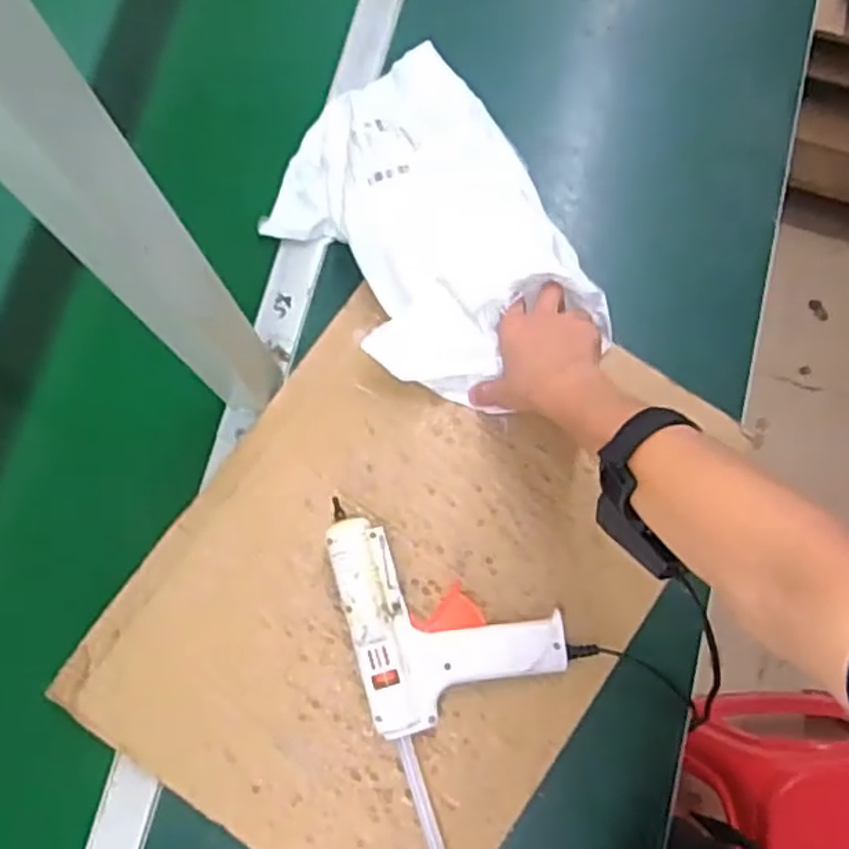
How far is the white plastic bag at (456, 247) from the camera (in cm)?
67.1
